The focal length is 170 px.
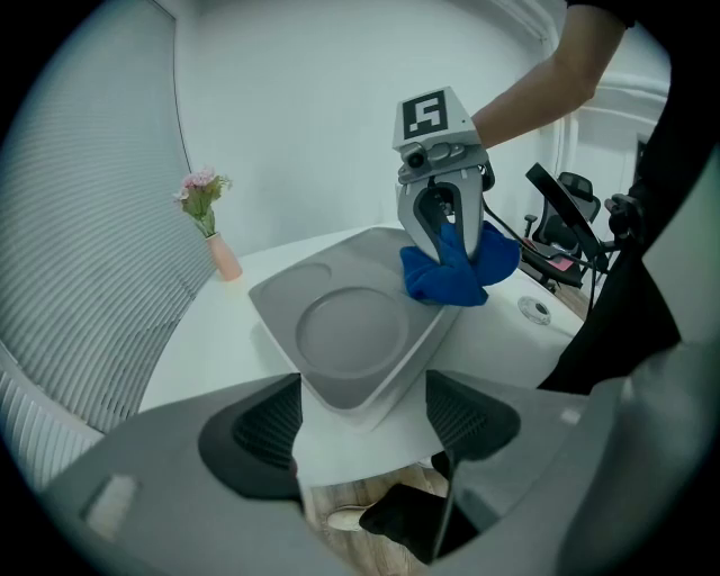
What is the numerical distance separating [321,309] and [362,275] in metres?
0.063

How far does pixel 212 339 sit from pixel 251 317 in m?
0.087

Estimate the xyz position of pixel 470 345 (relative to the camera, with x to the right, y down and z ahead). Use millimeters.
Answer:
(138, 73, 188)

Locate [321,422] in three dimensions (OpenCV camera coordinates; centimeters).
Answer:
(-4.1, 13.4, 14.2)

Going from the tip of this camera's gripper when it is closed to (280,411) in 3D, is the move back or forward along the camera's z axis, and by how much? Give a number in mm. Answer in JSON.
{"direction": "back", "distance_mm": 49}

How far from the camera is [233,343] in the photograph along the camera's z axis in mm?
231

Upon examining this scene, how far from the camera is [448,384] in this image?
2.60 inches

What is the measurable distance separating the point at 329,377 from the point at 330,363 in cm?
1.2

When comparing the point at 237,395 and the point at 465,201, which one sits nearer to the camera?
the point at 237,395

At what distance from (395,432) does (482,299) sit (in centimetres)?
14.2

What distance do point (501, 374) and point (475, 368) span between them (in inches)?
1.31

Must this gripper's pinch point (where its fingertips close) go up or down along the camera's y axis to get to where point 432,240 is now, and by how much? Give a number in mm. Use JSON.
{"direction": "up", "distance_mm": 100}

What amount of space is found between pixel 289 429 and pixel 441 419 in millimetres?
75

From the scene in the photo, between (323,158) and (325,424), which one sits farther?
(323,158)

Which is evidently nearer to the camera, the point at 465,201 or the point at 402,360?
the point at 402,360

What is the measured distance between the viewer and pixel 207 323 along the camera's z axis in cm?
27.4

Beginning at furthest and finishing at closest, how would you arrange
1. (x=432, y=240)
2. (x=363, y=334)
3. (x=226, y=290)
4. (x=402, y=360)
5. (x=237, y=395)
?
(x=226, y=290) > (x=432, y=240) > (x=363, y=334) > (x=402, y=360) > (x=237, y=395)

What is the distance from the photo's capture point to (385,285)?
0.167 metres

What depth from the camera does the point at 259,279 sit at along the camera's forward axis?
378 millimetres

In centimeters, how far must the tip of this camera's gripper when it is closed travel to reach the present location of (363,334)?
2.5

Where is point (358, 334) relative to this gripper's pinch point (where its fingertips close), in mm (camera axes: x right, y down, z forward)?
(-11, -18, 16)

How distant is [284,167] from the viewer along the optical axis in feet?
2.018

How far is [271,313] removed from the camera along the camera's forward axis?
150 mm

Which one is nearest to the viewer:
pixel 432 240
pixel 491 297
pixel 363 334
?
pixel 363 334

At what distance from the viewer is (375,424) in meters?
0.131

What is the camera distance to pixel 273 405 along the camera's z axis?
0.057 m

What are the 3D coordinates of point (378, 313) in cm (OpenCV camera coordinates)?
(1.4, 2.1, 14.0)
